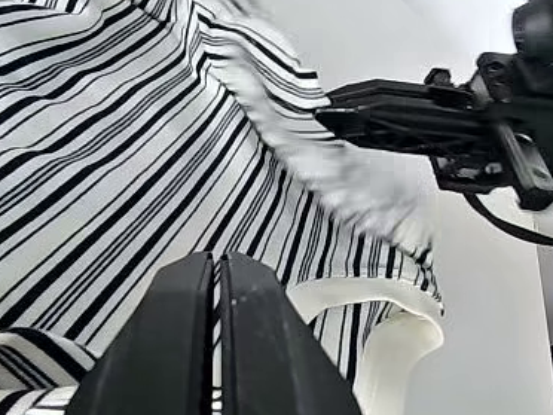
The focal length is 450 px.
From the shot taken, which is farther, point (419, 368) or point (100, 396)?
point (419, 368)

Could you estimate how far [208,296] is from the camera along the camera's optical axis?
7.6 centimetres

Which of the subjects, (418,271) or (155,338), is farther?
(418,271)

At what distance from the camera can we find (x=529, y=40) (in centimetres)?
21.0

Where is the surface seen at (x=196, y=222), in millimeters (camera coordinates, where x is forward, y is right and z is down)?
(206, -37, 7)

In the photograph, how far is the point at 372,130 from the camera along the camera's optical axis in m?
0.24

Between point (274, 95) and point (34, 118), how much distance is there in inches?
5.02

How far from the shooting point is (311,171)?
265 mm

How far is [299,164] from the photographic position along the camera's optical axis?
26.5cm

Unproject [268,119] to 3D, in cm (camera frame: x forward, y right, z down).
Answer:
(26.3, -0.5, -5.0)

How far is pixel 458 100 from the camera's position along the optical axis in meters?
0.24

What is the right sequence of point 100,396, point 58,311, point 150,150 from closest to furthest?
1. point 100,396
2. point 58,311
3. point 150,150

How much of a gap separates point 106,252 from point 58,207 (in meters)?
0.02

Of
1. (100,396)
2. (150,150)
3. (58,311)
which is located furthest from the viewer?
(150,150)

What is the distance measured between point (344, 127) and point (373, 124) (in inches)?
0.60

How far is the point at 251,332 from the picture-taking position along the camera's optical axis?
6.7 centimetres

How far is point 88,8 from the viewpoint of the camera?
24.2 centimetres

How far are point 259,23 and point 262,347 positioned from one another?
0.24 m

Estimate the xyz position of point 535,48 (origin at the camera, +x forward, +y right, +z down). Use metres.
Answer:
(0.210, 0.109, -0.067)

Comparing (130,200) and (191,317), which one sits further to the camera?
(130,200)

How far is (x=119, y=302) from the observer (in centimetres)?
15.8

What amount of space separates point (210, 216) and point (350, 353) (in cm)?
9.2

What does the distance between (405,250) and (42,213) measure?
0.20m
